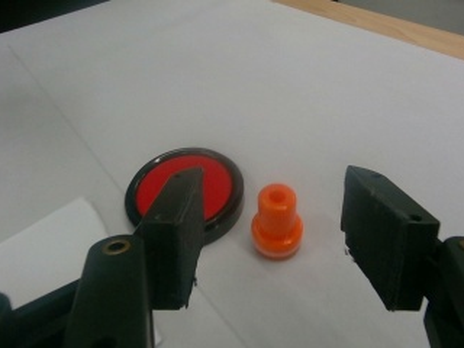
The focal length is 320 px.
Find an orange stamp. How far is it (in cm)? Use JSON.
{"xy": [276, 224], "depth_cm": 14.6}
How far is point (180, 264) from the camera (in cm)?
7.2
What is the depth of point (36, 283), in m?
0.161
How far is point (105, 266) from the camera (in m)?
0.060
